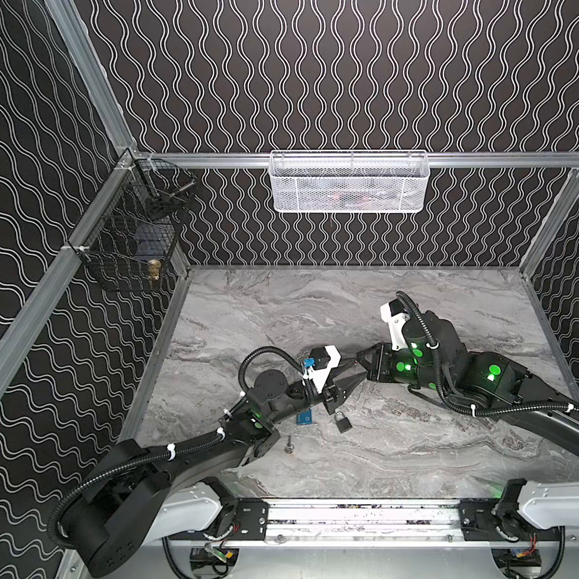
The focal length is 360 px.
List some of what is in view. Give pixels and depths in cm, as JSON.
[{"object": "brass padlock in basket", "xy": [154, 264], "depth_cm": 82.4}, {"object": "white wire mesh basket", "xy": [379, 185], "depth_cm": 96.2}, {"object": "aluminium horizontal back rail", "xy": [138, 158], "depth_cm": 92.2}, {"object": "black wire mesh basket", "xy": [130, 234], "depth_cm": 95.6}]
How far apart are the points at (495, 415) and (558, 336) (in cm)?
78.0
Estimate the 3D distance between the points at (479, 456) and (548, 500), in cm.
25.7
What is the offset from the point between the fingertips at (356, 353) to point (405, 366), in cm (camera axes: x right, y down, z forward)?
7.2, 0.6, -11.5
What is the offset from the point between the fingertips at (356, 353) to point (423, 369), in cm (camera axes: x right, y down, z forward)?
8.8, 0.1, -16.6
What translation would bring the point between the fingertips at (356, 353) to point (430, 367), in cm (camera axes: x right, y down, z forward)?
9.6, -0.2, -17.6
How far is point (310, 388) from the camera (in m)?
0.680
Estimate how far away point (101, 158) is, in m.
0.839
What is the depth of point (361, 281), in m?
1.184
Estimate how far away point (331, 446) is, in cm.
85.8
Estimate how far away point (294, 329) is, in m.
1.068
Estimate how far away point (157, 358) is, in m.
1.057
